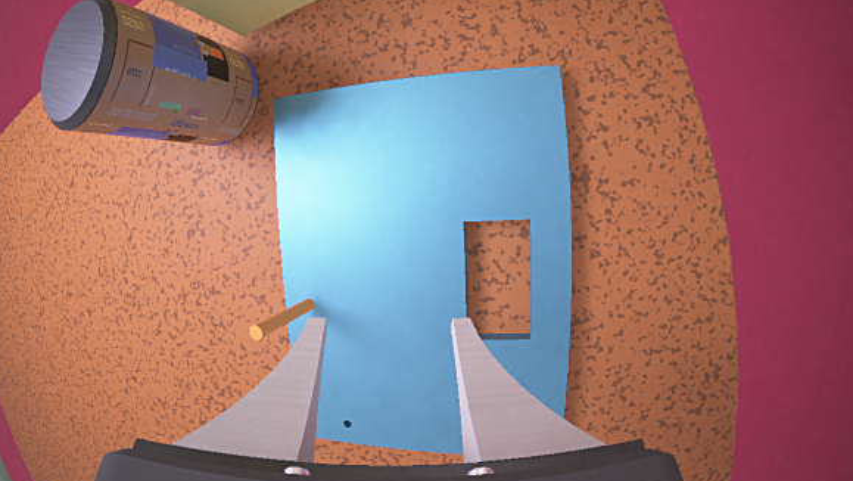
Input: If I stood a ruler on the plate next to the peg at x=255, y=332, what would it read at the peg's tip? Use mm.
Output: 56
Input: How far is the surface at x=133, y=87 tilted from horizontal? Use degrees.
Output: 90
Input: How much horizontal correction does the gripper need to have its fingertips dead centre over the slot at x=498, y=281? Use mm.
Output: 30
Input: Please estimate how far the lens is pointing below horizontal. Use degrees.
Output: 77
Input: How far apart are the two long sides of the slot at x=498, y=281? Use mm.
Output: 34
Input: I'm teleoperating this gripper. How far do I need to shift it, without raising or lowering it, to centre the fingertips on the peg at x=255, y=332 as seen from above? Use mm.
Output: 82
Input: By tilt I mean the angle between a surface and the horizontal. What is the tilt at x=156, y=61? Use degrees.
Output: 90
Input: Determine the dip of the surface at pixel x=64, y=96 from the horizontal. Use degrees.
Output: 0
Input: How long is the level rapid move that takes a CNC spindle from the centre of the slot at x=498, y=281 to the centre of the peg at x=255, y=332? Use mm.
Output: 108
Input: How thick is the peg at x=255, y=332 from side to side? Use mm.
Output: 7
